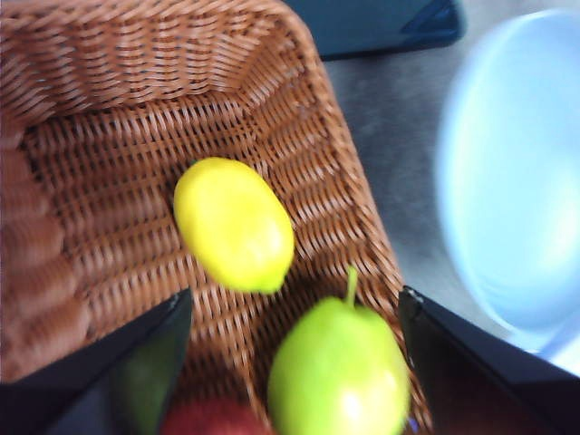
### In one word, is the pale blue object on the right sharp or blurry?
Blurry

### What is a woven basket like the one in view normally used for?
Holding or carrying things

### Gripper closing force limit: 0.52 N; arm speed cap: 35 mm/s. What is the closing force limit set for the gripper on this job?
The gripper's closing force limit is 0.52 N.

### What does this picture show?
A gripper's dark fingers reach over a brown wicker basket holding a yellow fruit, a green fruit and a red item, with a pale blue object beside it.

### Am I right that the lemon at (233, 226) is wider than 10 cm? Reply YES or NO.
NO

